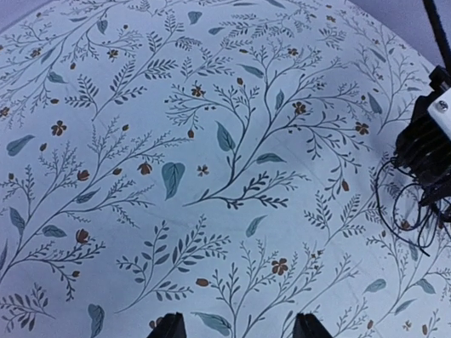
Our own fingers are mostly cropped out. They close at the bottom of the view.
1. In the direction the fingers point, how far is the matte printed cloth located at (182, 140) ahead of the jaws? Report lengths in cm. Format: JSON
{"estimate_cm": 18.2}
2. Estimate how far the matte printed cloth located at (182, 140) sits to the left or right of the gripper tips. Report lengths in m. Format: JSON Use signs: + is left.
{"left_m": 0.052}
